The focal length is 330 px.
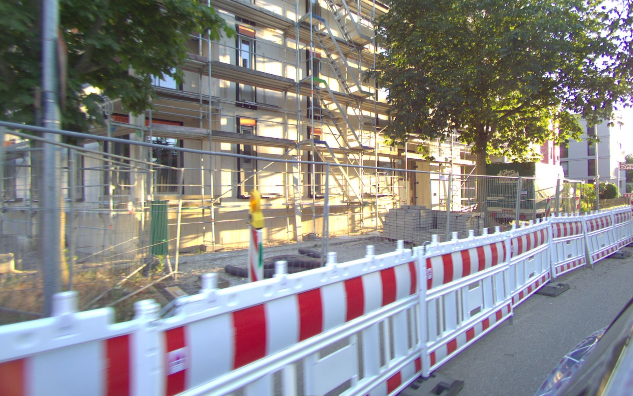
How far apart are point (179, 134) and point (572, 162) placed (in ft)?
197

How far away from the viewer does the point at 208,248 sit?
992cm

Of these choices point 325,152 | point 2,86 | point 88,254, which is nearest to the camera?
point 2,86

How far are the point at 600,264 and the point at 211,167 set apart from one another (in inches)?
435

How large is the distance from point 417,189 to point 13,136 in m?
18.6

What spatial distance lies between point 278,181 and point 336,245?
12.3ft

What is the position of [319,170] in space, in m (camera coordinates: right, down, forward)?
(0.29, -0.92, 13.37)

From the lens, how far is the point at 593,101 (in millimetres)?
9954

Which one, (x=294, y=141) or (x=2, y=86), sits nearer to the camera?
(x=2, y=86)

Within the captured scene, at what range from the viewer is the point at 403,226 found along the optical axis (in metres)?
9.95

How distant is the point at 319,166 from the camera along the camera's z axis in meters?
13.4

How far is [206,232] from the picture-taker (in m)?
10.4

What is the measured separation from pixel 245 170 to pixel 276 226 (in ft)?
7.44

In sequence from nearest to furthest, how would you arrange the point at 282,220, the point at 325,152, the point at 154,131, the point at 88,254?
1. the point at 154,131
2. the point at 88,254
3. the point at 282,220
4. the point at 325,152

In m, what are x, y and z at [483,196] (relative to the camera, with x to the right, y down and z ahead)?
(6.49, 0.09, 12.42)

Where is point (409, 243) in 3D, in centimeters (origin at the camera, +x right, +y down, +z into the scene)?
(290, 142, 979)

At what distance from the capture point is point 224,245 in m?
10.3

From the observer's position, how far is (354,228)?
14.5m

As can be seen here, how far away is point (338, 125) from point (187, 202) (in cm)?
708

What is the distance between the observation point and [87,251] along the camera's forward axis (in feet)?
33.2

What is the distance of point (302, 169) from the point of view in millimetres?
12861

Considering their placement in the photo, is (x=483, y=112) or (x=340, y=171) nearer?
(x=483, y=112)

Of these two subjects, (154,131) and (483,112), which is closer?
(154,131)
